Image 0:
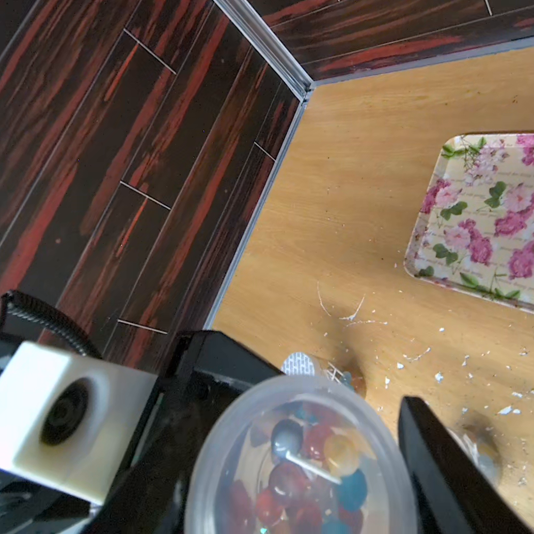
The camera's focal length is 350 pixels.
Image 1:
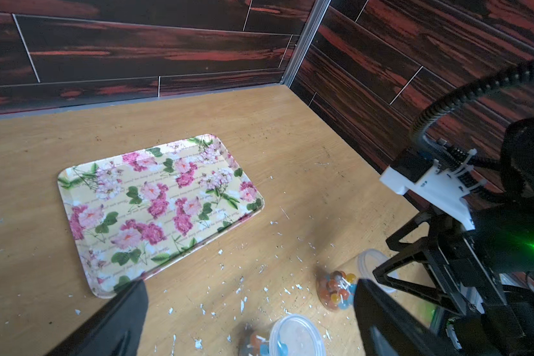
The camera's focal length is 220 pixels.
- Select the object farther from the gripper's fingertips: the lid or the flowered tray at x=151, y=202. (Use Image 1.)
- The flowered tray.
